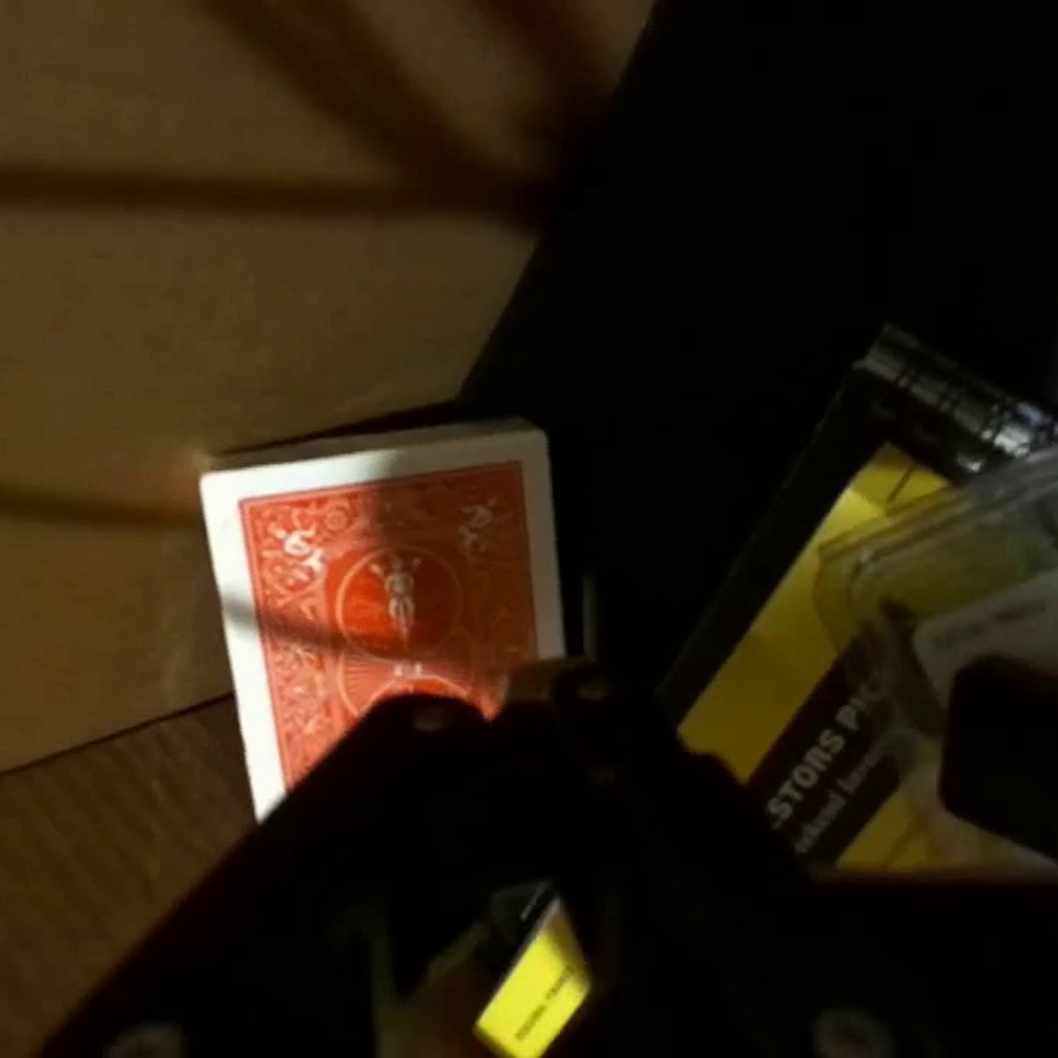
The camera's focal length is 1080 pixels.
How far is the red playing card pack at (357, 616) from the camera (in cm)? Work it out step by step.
Physical span ~ 6.6 cm
Endpoints: (227, 638), (556, 583)
Span in the image = sqrt((556 - 227)**2 + (638 - 583)**2) = 334 px
Distance from the camera = focal length * physical span / span in the image = 1080 * 6.6 / 334 = 21.3 cm
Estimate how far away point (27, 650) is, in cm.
20.8
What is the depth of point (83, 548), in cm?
20.0
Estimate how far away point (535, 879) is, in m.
0.12
